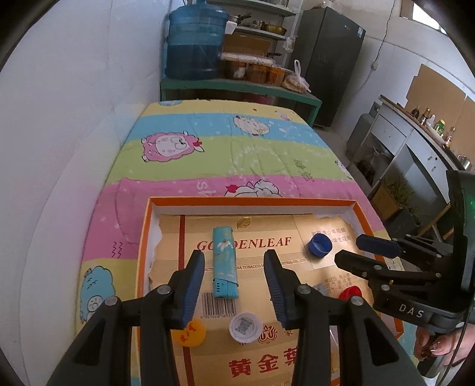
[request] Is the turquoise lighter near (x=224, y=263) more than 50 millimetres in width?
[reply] Nope.
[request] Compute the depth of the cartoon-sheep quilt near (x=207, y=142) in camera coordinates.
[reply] About 33.6 centimetres.
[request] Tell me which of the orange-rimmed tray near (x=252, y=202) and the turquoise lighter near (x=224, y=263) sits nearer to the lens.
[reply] The turquoise lighter.
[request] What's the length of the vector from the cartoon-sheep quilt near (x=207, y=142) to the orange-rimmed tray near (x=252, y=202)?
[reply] About 18.3 centimetres.
